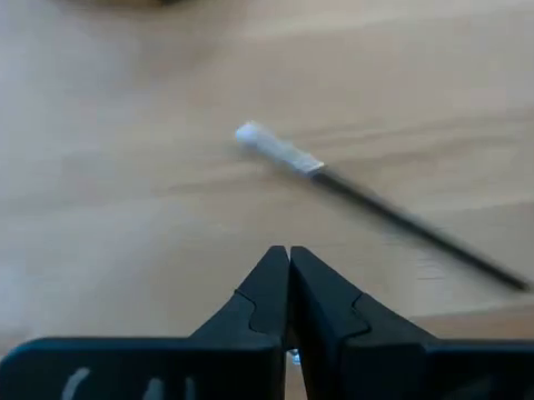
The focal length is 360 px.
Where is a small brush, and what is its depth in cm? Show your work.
Pixel: (253, 135)
Edges: (239, 128), (530, 288)
Size in pixels = √((530 − 239)² + (288 − 128)²) = 332 px
Physical size ≈ 12.7 cm
Distance from the camera = focal length × physical size ÷ size in pixels = 360 × 12.7 ÷ 332 = 13.8 cm
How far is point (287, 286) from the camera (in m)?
0.078
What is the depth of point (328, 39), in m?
0.142
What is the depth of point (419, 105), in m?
0.139
